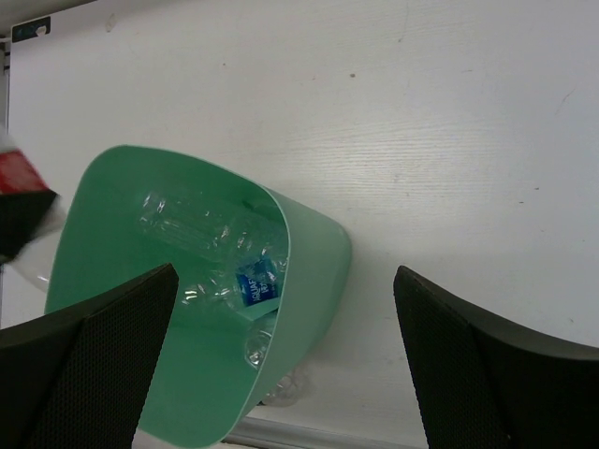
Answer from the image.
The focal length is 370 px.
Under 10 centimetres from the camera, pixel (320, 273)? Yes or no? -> no
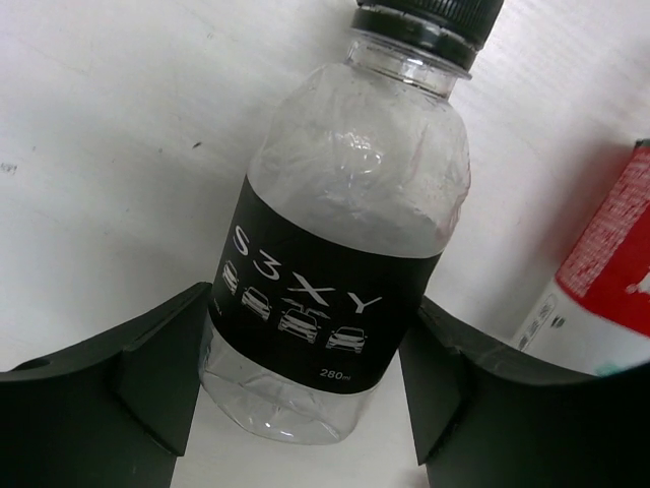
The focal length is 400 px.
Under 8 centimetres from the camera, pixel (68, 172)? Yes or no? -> no
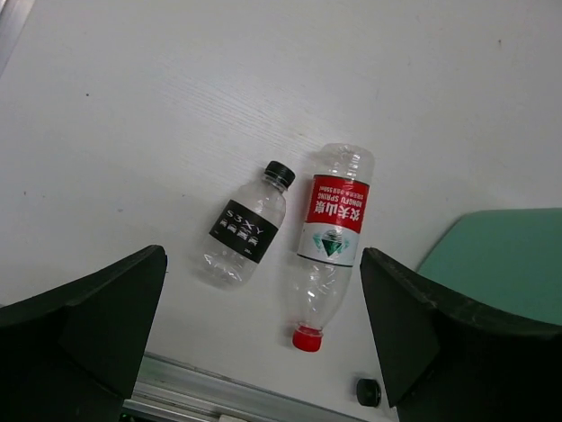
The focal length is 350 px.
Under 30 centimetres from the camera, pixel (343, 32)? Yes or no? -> no
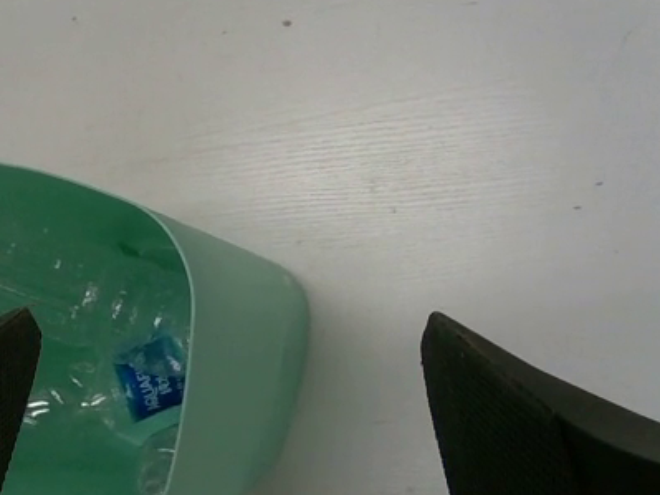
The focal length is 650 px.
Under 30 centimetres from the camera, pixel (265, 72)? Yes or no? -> no
